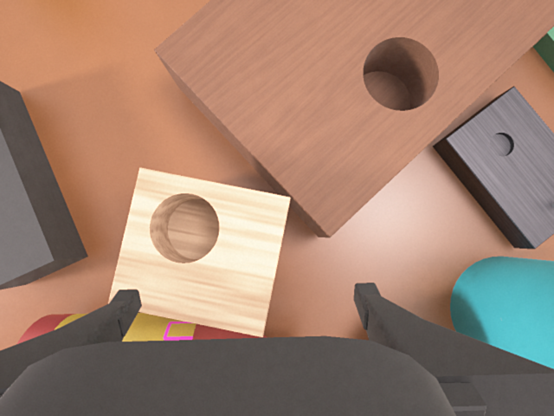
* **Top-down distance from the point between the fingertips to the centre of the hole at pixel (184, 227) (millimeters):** 40
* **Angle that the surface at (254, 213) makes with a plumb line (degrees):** 90
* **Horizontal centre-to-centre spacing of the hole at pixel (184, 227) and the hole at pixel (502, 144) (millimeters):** 196
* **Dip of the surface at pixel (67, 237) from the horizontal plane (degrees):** 90
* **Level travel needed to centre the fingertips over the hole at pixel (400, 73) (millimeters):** 134
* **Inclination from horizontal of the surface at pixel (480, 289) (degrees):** 90
